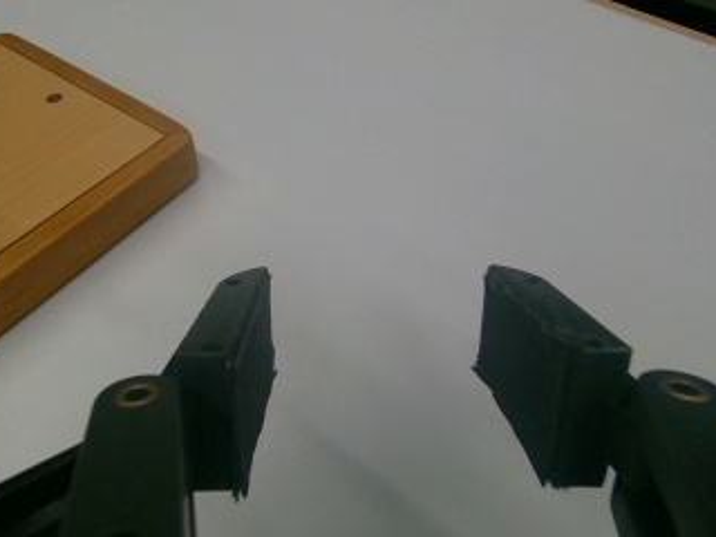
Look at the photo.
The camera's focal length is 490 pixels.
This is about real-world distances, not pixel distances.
The distance separating the spot at pixel (466, 83) and the spot at pixel (441, 148) is roughly 60 mm.
The distance separating the spot at pixel (374, 211) and the spot at pixel (220, 195) is roughly 66 mm.
The distance separating the spot at pixel (182, 198) and the spot at pixel (397, 330) is roughly 105 mm.
